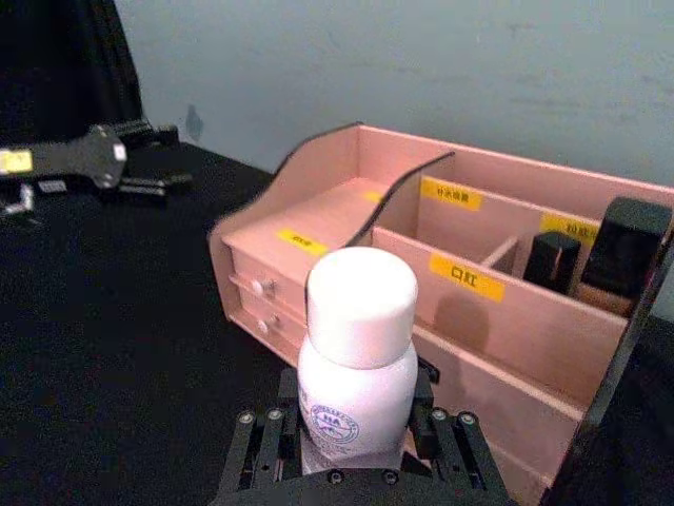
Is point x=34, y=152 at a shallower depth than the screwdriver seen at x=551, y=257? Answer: I can't spot any screwdriver.
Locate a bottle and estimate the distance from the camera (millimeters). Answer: x=353, y=364, 123 millimeters
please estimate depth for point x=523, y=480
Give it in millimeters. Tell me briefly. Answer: Looking through the camera, point x=523, y=480 is about 212 millimeters away.
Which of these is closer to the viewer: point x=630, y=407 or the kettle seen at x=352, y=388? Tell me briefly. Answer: I don't see a kettle.
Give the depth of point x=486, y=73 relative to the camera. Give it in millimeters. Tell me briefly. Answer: The z-distance from the camera to point x=486, y=73 is 390 millimeters.
